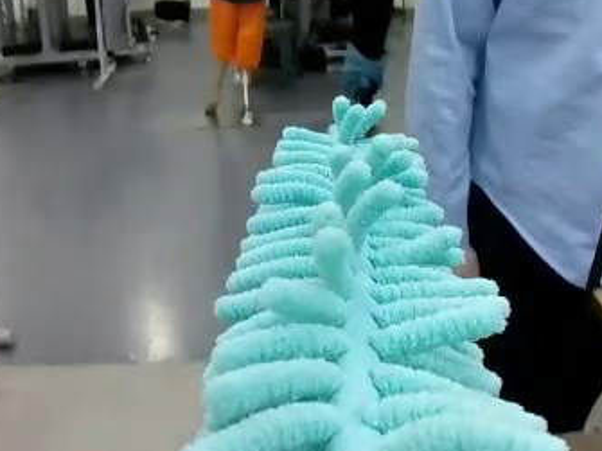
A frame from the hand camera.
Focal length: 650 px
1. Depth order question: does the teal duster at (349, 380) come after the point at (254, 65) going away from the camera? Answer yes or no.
No.
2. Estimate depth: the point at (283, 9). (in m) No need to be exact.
4.57
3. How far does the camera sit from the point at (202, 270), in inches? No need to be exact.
93
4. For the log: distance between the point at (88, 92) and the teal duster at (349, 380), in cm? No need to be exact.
443
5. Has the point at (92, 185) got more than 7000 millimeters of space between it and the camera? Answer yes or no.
No.
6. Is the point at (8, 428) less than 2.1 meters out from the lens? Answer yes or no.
Yes.
